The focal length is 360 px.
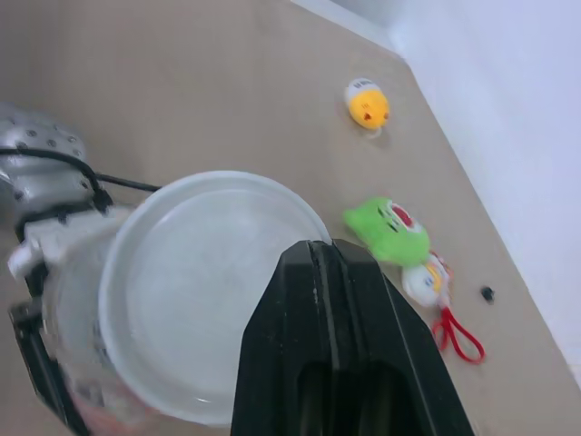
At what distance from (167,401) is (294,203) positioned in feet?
0.218

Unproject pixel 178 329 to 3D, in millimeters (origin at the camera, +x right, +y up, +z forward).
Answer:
(-33, -32, 104)

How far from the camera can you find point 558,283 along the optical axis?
55.1 cm

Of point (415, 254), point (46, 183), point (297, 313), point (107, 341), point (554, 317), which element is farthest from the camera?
point (554, 317)

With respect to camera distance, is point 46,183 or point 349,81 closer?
point 46,183

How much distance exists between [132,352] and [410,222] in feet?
1.226

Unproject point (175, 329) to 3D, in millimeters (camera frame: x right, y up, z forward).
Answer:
(-34, -32, 104)

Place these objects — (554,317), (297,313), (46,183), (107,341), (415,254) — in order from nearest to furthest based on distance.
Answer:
1. (297,313)
2. (107,341)
3. (46,183)
4. (415,254)
5. (554,317)

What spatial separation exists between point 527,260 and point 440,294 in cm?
28.0

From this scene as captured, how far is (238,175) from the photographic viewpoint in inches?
4.30

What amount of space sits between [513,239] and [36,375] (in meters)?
0.676

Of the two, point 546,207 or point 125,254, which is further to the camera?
point 546,207

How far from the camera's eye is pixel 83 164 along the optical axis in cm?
24.5

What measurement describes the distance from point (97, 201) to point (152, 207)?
18.1 centimetres

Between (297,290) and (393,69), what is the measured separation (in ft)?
2.744

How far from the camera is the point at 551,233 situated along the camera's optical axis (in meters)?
0.565

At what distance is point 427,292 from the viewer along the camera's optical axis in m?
0.414

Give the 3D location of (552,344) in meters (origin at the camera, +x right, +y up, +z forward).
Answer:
(0.399, -0.193, 0.540)

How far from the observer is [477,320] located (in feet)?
1.556

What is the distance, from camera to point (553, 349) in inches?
21.08

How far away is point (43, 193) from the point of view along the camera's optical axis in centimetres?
22.2

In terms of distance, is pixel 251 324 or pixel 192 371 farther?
pixel 192 371

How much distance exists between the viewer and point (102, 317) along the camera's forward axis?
0.305 feet
